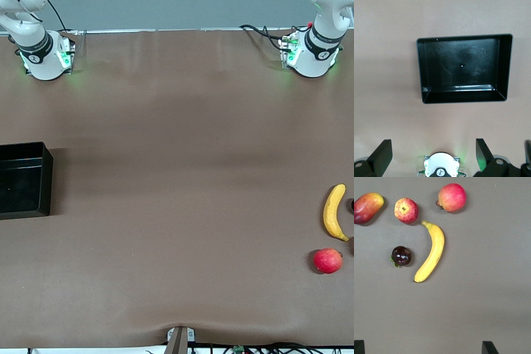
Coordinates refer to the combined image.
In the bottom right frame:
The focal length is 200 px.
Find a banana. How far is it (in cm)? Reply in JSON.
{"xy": [431, 251], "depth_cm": 59.0}
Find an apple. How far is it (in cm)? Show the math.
Position in the image: (406, 209)
Edges: (397, 201), (415, 219)
Apparent size = sqrt((415 - 397)^2 + (219 - 201)^2) = 25 px
Real size ≈ 7.2 cm
Distance = focal length * real size / apparent size = 200 * 7.2 / 25 = 57.6 cm
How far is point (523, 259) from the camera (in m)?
0.60
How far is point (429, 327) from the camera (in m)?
0.65
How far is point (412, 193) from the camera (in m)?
0.62
